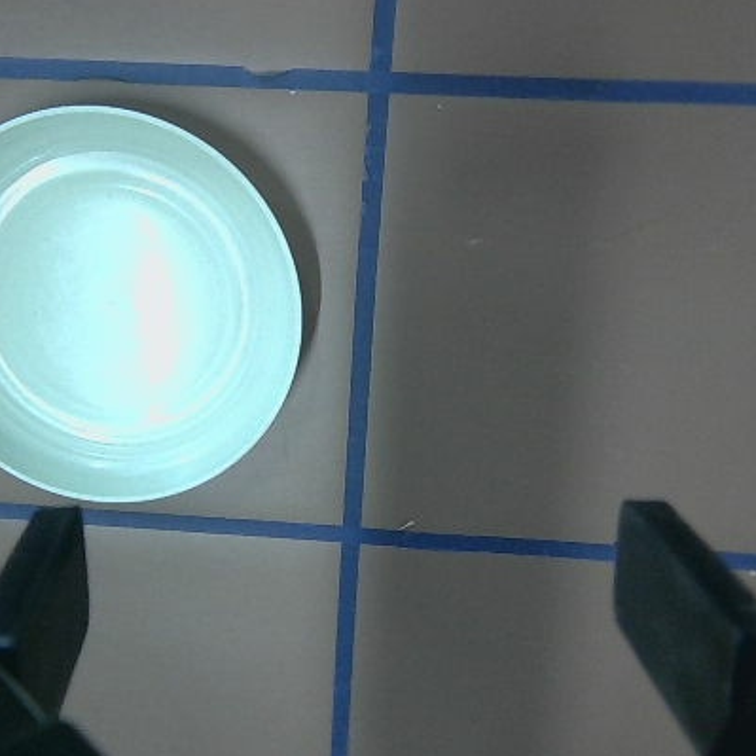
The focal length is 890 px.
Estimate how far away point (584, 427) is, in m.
0.445
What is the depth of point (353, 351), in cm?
44.5
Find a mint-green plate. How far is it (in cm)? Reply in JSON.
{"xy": [103, 302], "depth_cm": 44.2}
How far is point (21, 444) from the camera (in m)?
0.454
